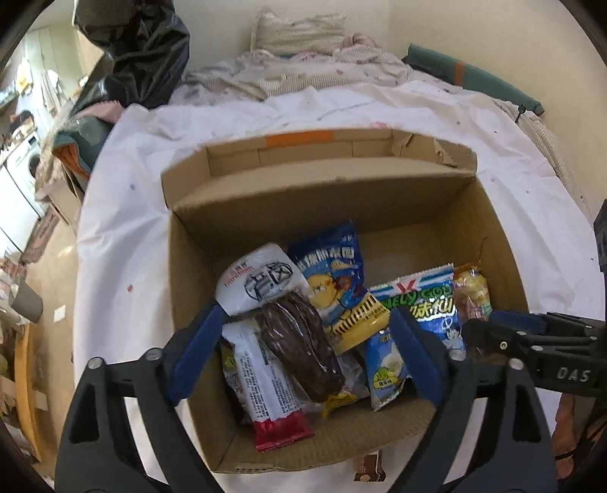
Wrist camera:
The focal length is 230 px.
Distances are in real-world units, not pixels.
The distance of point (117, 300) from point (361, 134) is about 16.4 in.
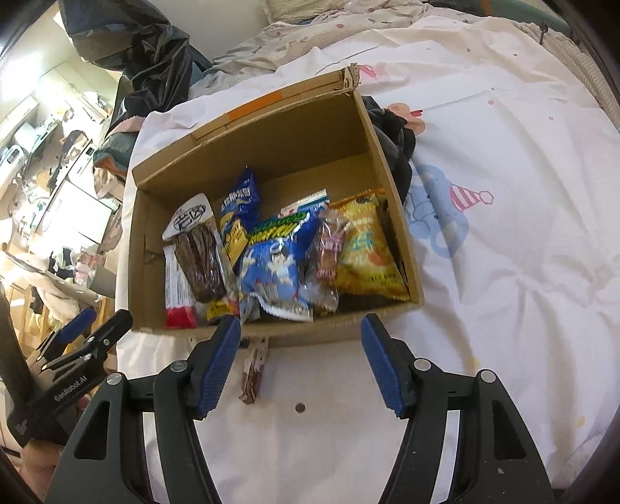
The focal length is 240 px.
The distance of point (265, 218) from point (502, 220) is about 10.7 in.
